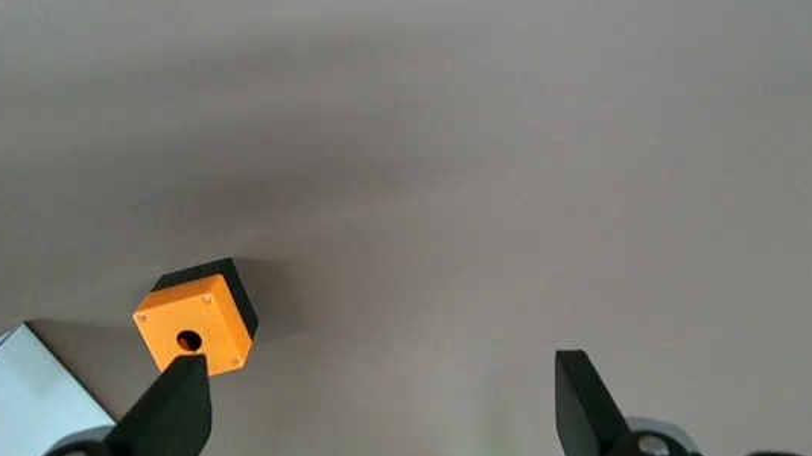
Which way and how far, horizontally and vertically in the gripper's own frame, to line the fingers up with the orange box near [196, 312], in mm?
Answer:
175 mm to the left and 117 mm down
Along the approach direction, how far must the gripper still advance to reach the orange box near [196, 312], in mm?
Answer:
318 mm
